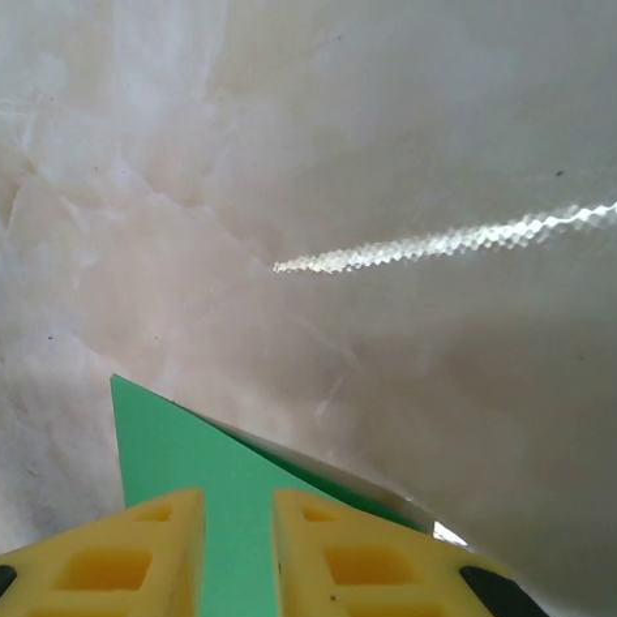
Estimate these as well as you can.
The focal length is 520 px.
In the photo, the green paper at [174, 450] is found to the left of the gripper.
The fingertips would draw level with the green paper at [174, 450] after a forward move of four centimetres.
